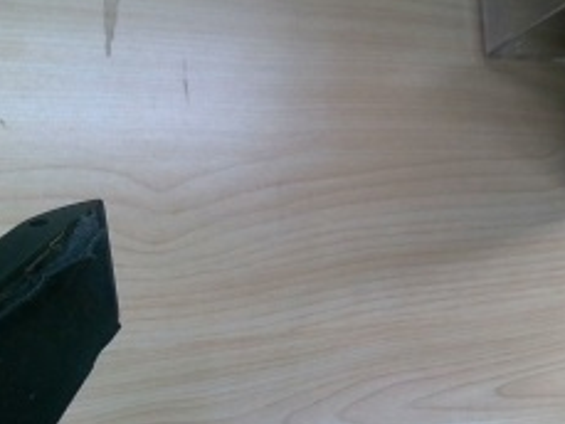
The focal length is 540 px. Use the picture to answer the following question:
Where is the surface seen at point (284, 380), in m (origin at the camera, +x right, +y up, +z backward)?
(0.002, -0.083, -0.264)

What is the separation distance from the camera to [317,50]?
277 millimetres

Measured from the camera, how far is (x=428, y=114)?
0.28m

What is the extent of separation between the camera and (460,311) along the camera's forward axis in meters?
0.28

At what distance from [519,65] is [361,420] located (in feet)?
0.70

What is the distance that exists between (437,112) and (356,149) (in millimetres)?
52

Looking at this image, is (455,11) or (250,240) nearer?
(250,240)

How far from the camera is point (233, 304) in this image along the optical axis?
0.26 metres

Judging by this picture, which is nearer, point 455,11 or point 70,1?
point 70,1

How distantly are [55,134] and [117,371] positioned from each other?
11.2 centimetres

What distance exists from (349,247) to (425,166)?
61 mm

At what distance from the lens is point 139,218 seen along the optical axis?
25.7 cm

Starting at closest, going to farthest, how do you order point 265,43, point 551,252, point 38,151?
point 38,151
point 265,43
point 551,252

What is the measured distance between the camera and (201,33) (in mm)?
267

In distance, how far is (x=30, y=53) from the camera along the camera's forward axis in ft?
0.83

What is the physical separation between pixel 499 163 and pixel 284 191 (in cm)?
12.3

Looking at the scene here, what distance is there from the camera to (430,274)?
0.919ft

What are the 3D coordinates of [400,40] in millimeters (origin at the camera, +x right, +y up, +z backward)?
(64, 93, -284)

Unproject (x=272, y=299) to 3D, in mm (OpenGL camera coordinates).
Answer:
(-4, -43, -265)

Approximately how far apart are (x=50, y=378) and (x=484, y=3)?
29.6 centimetres

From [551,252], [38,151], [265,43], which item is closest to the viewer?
[38,151]

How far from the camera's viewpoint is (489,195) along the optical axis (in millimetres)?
288

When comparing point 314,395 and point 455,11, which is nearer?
point 314,395
